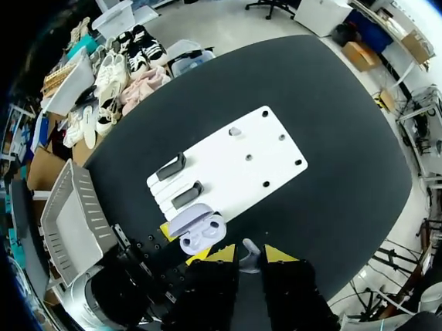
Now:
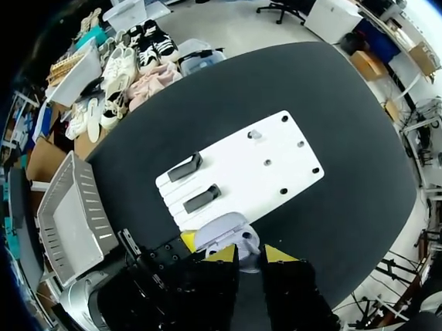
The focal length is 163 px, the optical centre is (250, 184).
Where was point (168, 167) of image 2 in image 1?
[157, 168]
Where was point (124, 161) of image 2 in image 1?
[118, 165]
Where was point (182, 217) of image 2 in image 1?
[172, 213]
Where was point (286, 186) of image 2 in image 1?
[268, 179]
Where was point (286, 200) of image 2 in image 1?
[269, 193]
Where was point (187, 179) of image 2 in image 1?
[174, 177]
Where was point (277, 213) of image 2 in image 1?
[261, 206]
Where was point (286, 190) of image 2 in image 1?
[268, 183]
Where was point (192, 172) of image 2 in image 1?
[179, 171]
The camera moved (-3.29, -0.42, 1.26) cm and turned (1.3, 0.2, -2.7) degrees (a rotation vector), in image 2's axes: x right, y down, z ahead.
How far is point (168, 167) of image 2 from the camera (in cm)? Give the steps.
In image 1: (157, 168)
Lens distortion: too large to triangulate
Depth by eye ≈ 28.4 cm
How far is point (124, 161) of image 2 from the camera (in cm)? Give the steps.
In image 1: (118, 165)
Lens distortion: too large to triangulate
Depth by eye ≈ 27.2 cm
